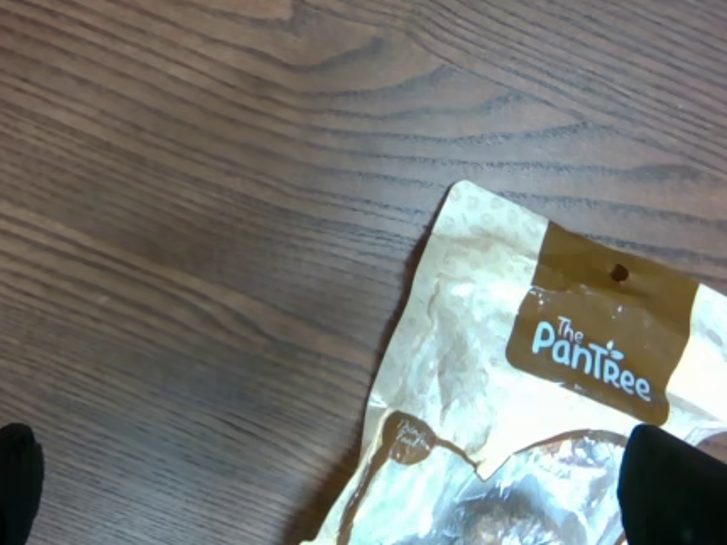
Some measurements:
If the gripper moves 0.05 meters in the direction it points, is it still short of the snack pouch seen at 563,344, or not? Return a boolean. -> true
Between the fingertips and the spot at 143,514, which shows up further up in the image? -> The fingertips are further up in the image.
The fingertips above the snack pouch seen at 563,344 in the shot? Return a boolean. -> False.
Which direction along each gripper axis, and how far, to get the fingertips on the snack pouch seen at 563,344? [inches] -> It's 3.8 inches right, 2.0 inches down and 4.3 inches forward in the gripper's frame.
